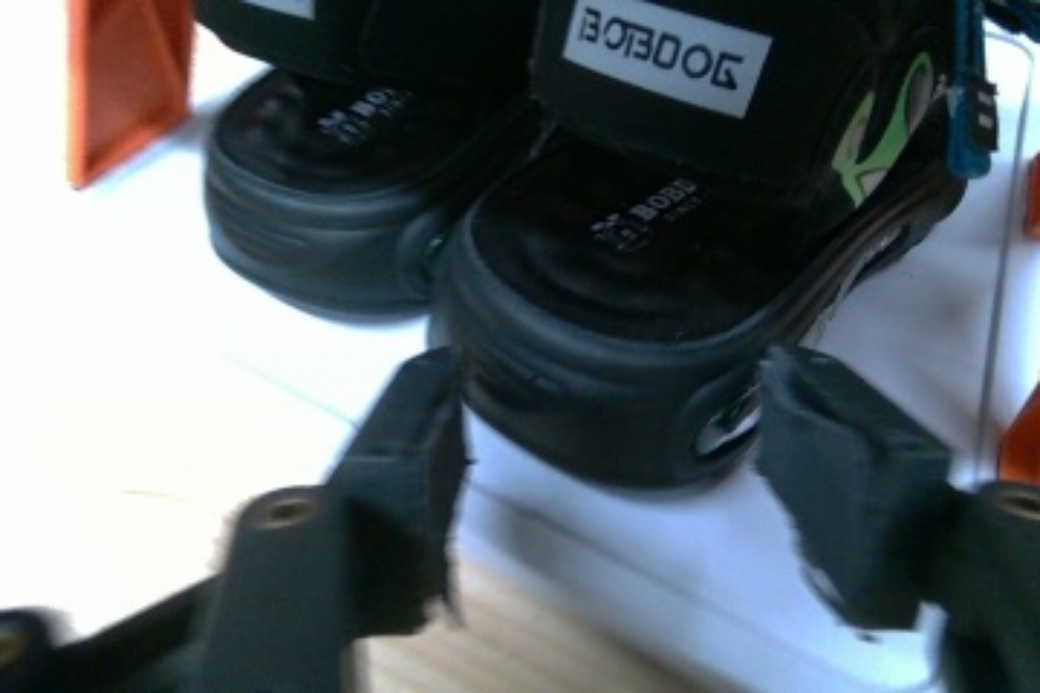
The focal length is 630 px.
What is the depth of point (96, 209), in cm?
16.7
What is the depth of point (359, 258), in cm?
13.8
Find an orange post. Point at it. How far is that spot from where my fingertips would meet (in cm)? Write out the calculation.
Where the fingertips would meet: pixel (611, 394), depth ~ 11.2 cm
Orange post: pixel (131, 36), depth ~ 16.3 cm
Forward = object depth - fingertip depth = 16.3 - 11.2 = 5.1 cm
Right of the fingertips ~ -12.1 cm
Down from the fingertips ~ -9.0 cm
Distance = sqrt(forward**2 + right**2 + down**2) = sqrt(5.1**2 + (-12.1)**2 + (-9.0)**2) = 15.9 cm
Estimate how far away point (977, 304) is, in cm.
15.0
